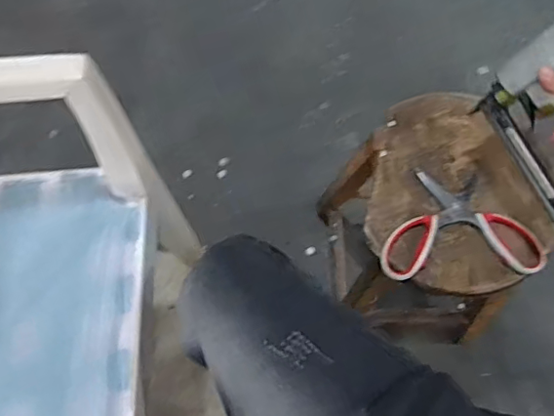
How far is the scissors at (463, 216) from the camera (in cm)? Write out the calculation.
Edge pixels: (378, 259), (548, 253)
Actual size across the view ≈ 20.8 cm
Size in the image = √((548 - 378)² + (259 - 253)²) = 170 px
Focal length ≈ 540 px
Depth = focal length × actual size / size in the image = 540 × 20.8 / 170 = 66.1 cm
